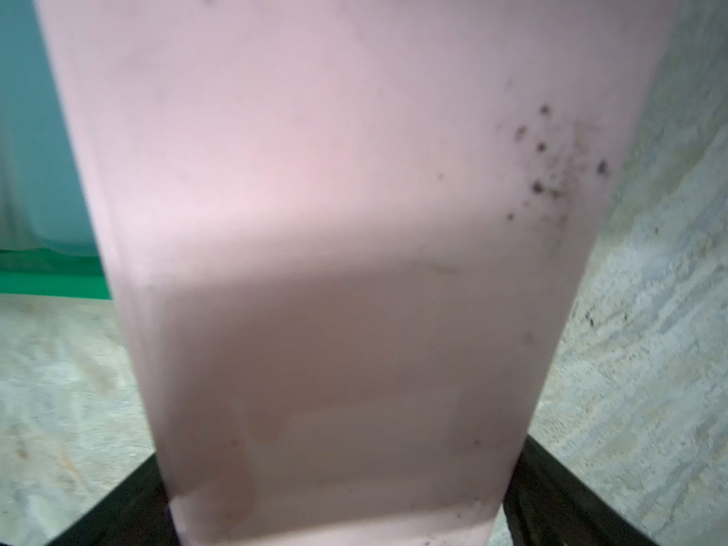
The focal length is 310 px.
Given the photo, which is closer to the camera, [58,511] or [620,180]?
[620,180]

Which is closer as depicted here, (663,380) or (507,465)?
(507,465)

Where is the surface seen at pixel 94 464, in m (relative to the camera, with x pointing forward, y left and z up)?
(0.227, 0.215, -0.142)

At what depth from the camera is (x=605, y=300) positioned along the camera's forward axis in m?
0.18

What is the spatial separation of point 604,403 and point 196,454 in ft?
0.73

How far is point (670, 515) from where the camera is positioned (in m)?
0.21

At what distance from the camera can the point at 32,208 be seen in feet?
0.59

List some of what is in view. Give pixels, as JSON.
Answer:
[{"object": "solid pink pencil case", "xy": [326, 188]}]

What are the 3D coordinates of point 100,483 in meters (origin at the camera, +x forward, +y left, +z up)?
(0.230, 0.213, -0.159)

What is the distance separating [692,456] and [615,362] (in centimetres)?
7.3

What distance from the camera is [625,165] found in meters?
0.17

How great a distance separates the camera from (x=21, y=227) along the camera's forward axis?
182 mm

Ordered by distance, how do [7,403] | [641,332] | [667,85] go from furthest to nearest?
[7,403] > [641,332] > [667,85]

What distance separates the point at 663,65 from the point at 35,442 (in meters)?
0.47

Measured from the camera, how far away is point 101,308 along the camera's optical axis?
20.0 centimetres

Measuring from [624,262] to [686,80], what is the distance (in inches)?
3.36

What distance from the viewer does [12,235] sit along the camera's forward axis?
0.18 metres

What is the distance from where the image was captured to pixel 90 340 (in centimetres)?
20.6
